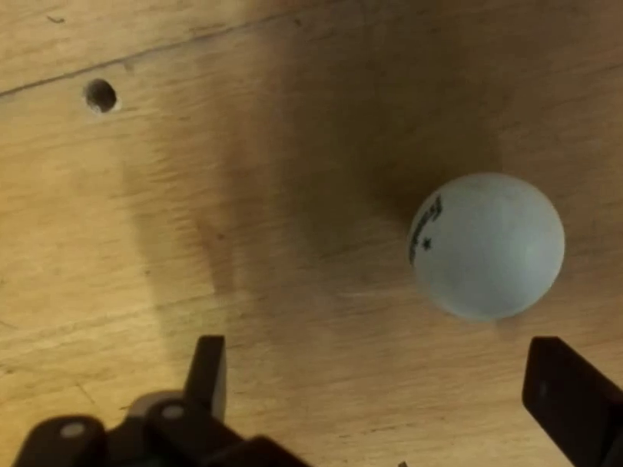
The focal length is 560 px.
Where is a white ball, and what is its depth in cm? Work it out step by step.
Location: (488, 246)
Edges: (460, 177), (514, 315)
Apparent span = √((514 − 460)² + (315 − 177)²) = 148 px
Actual span ≈ 3.8 cm
Distance from the camera = focal length × actual span ÷ apparent span = 560 × 3.8 ÷ 148 = 14.4 cm
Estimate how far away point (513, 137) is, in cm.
16.4
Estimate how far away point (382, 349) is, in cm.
19.5
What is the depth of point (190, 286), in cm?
19.1
